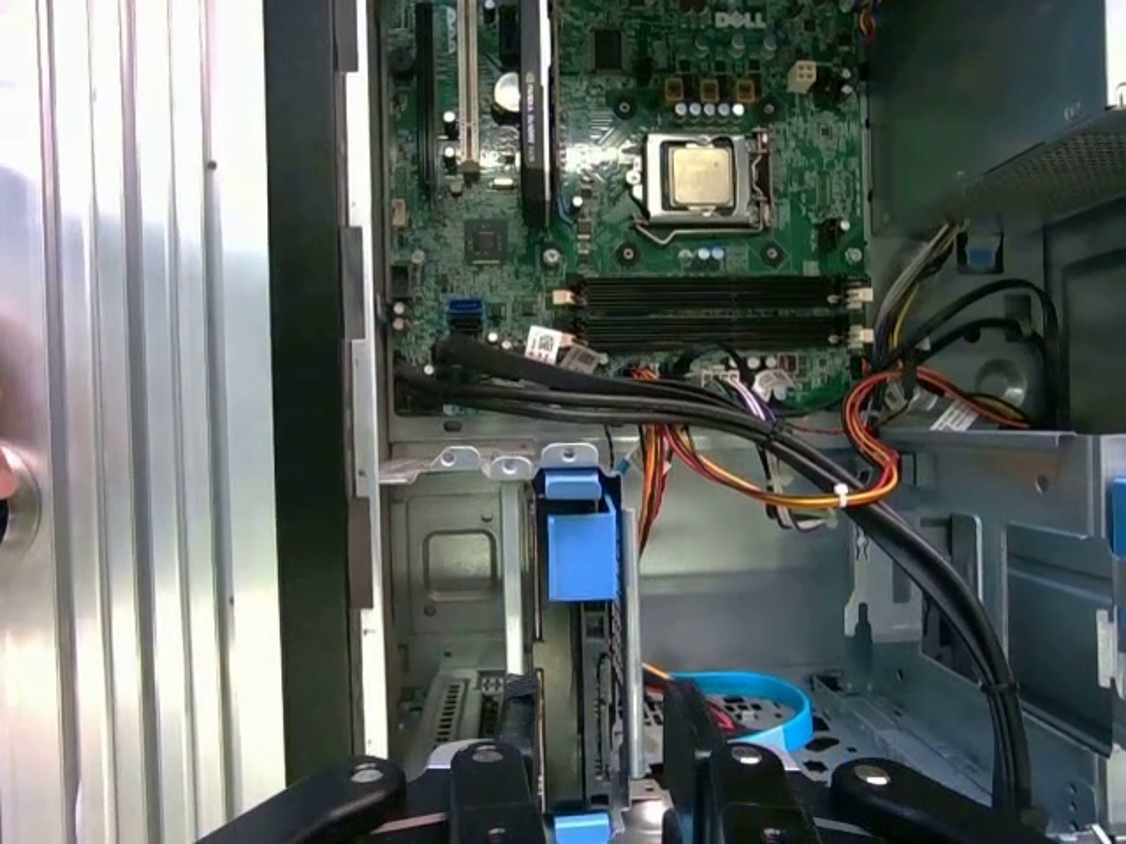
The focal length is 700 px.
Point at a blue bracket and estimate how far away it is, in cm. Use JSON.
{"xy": [581, 537], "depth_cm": 21.1}
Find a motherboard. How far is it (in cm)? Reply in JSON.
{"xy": [627, 176], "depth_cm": 34.9}
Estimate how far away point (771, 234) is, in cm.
35.7
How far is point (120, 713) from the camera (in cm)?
35.2
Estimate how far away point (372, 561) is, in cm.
19.5
